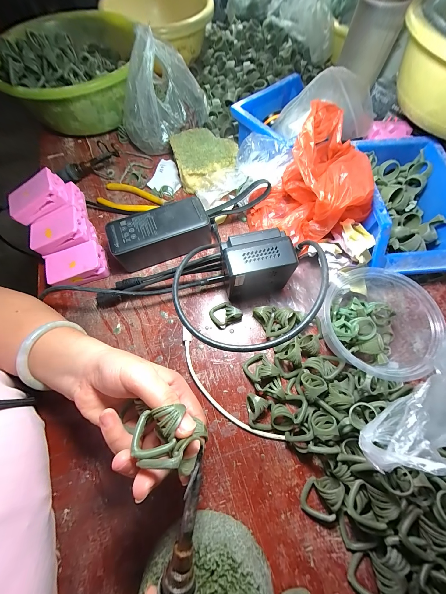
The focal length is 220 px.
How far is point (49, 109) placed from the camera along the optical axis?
35.0 centimetres

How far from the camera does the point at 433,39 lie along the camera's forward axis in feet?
0.75

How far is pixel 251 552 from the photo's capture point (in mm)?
187

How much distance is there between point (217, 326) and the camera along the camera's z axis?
0.29 meters

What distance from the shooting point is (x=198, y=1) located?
43.9cm

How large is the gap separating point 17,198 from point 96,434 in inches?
12.16

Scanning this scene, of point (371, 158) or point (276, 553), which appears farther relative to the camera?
point (371, 158)

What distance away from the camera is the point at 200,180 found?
0.35 meters

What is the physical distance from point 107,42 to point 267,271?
553 millimetres

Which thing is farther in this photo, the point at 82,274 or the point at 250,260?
the point at 82,274

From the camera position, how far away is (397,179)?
316mm

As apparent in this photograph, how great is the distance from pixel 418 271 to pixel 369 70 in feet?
1.09

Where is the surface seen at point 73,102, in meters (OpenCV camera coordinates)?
(-0.226, -0.296, 0.340)

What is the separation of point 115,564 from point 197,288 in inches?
11.09

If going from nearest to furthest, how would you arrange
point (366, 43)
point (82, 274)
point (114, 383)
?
point (114, 383) < point (82, 274) < point (366, 43)

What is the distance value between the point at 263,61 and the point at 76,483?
73.6 cm

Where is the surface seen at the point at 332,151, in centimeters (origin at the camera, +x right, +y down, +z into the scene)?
(13.8, -18.3, 28.3)

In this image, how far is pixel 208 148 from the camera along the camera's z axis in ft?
1.18

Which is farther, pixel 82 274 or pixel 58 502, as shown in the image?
pixel 82 274

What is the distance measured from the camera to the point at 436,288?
0.992ft

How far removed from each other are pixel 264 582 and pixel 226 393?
0.14 meters

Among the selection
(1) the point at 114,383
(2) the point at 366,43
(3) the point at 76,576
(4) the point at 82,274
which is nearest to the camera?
(1) the point at 114,383

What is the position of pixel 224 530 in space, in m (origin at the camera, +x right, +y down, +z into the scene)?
(0.001, 0.201, 0.194)
